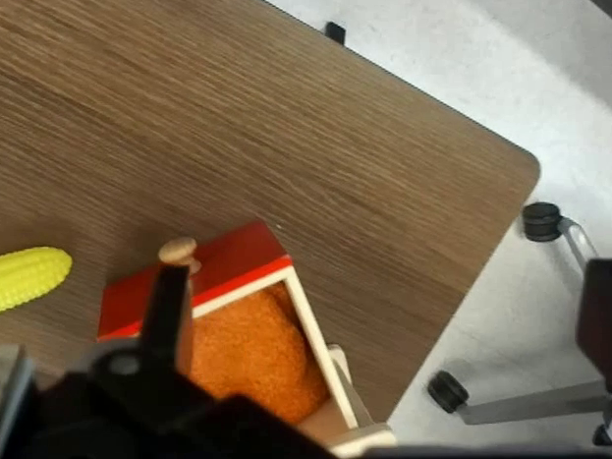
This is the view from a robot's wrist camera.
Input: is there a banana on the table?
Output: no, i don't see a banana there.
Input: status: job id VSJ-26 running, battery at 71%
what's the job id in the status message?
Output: VSJ-26
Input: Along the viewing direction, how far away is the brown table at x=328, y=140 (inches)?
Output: 18.6 inches
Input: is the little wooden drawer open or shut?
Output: open
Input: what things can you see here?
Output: table, toy corn, red-fronted drawer, orange cloth, chair or table legs, gripper
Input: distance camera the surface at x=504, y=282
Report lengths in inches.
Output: 57.8 inches
